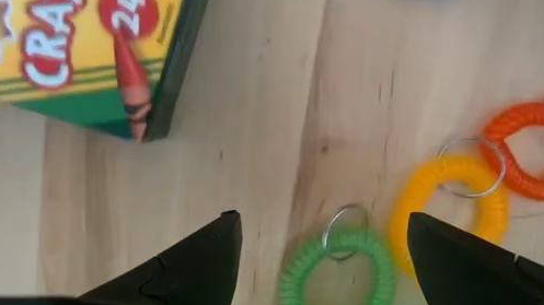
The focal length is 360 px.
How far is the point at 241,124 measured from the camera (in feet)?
0.435

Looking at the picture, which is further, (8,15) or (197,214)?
(197,214)

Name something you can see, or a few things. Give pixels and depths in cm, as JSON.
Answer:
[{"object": "crayon box", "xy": [62, 35], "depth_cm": 10.0}]

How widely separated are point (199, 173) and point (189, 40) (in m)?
0.047

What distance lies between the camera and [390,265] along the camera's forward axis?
5.53 inches

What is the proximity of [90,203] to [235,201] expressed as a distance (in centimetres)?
5.3

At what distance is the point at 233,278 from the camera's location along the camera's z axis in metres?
0.097

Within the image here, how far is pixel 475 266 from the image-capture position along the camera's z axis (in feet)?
0.227

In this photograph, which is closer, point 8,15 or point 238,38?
point 8,15

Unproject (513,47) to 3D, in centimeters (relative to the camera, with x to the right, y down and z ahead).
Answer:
(9.5, -4.1, 13.5)

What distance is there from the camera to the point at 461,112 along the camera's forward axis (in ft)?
0.448

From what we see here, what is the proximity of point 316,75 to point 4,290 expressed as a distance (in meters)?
0.142

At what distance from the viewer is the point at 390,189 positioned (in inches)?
5.48

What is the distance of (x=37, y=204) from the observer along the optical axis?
133 mm

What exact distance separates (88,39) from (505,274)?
0.114 m

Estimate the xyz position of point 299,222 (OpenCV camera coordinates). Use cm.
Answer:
(1.1, 2.8, 13.9)

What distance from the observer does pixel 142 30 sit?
10.1 cm
